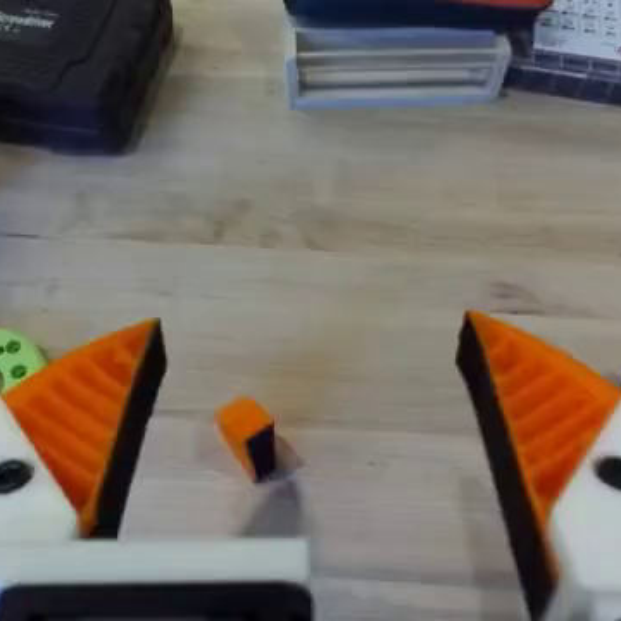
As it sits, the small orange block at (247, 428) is 89 millimetres tall.
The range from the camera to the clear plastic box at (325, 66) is 523 millimetres.
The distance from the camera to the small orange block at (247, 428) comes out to 322 millimetres.
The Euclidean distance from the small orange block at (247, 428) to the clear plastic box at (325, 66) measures 332 millimetres.
